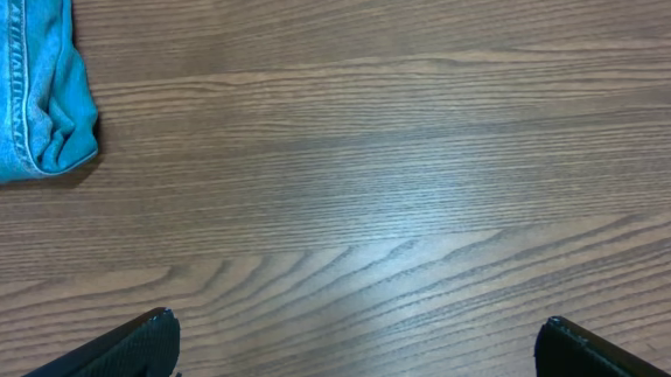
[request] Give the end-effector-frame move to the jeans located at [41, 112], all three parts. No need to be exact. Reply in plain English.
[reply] Your fingertips get to the jeans if you move the hand 23 centimetres to the left, 1 centimetre up and 20 centimetres forward.
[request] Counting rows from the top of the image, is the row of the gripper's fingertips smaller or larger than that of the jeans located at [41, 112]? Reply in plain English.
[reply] The row number is larger for the gripper's fingertips.
